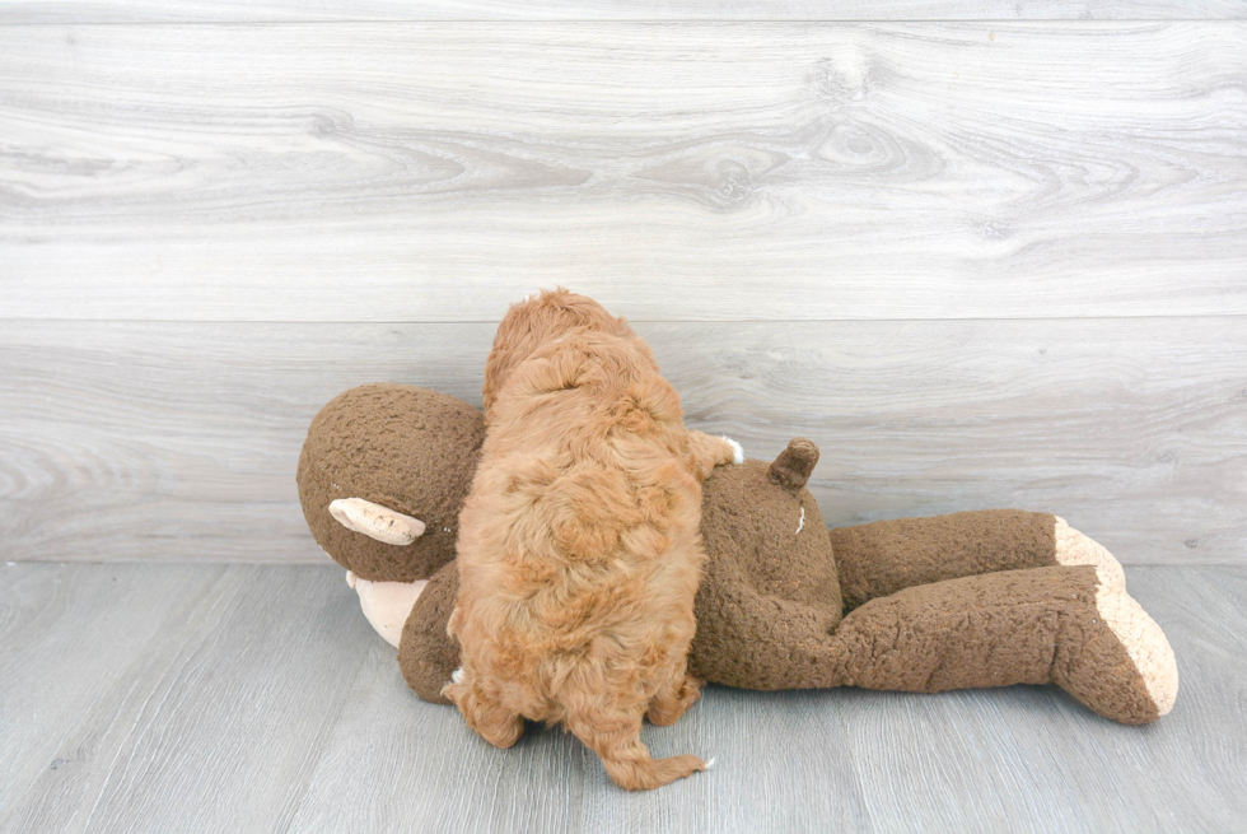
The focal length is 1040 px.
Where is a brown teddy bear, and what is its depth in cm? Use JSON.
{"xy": [756, 576], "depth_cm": 68.1}
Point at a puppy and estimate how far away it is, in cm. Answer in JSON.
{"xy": [582, 539], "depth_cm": 56.6}
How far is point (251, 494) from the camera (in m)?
0.85
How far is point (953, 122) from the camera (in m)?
0.74
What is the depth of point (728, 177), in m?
0.75
